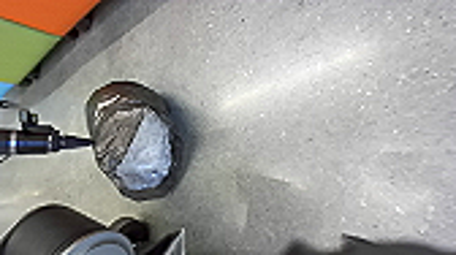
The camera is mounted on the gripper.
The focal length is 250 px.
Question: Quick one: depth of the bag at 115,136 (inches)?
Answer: 24.1in

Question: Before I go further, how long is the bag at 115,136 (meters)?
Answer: 0.339m

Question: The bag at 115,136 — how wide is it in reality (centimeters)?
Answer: 20.4cm

